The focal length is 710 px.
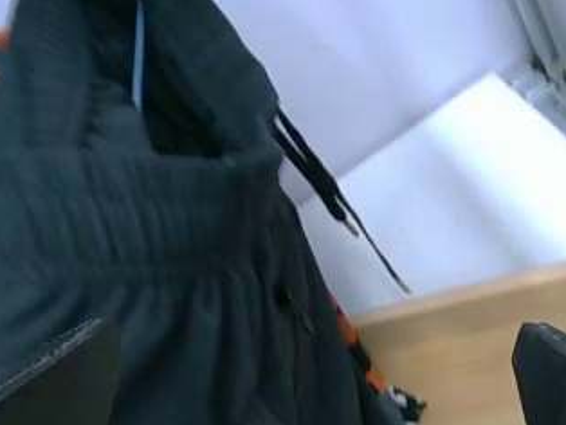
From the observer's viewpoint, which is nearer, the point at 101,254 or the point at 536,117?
the point at 101,254

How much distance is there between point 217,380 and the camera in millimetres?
237

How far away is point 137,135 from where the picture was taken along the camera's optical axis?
0.294m

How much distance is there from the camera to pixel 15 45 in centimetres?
30.9

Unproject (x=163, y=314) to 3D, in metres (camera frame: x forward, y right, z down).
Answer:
(0.221, -0.038, 0.032)

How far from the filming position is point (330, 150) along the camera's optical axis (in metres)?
0.798

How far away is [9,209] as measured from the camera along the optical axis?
0.206 metres

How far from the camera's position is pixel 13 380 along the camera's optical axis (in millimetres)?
104

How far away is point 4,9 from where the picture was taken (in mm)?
632

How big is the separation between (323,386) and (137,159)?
7.82 inches

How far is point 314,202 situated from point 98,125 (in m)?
0.542

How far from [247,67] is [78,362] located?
0.957 ft

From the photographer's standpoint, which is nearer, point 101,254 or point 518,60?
point 101,254

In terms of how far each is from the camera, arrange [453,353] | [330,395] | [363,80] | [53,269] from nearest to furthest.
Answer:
[53,269], [330,395], [453,353], [363,80]

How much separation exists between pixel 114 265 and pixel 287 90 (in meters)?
0.548

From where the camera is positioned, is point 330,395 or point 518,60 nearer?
point 330,395

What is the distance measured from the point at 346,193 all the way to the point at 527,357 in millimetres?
667

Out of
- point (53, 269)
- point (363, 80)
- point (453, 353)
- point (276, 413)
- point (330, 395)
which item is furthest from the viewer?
point (363, 80)

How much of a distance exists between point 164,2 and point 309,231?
0.434 metres

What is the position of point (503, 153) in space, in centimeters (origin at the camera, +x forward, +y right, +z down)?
(70.8, 22.2, -5.9)

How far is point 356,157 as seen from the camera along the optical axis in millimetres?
812

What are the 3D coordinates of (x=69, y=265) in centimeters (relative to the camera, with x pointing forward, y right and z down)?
(21.2, -6.4, 1.6)

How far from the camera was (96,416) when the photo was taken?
0.132 metres
